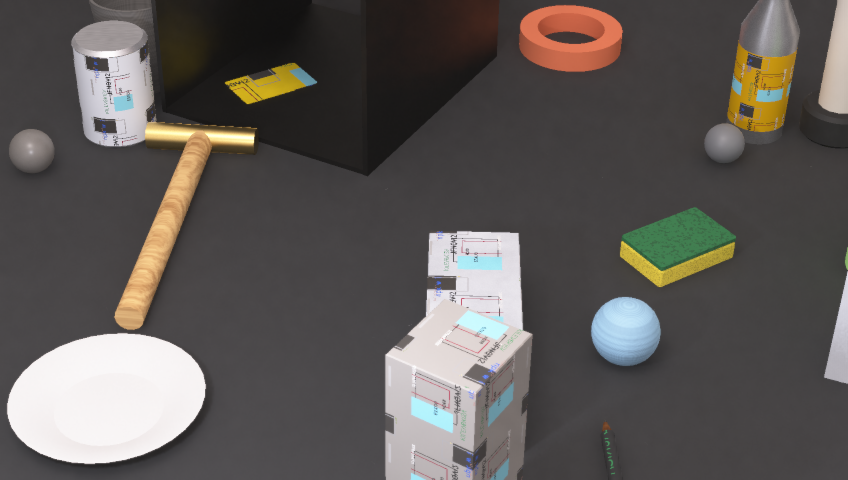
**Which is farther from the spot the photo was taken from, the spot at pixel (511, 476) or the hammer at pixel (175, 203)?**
hammer at pixel (175, 203)

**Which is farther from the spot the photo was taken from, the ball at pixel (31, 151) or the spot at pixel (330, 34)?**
spot at pixel (330, 34)

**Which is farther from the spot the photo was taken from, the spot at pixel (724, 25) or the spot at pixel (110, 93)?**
spot at pixel (724, 25)

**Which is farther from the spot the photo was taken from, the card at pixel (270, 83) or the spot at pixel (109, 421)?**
card at pixel (270, 83)

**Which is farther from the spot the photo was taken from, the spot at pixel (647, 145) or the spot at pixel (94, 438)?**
spot at pixel (647, 145)

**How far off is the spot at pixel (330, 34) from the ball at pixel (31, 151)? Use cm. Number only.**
41

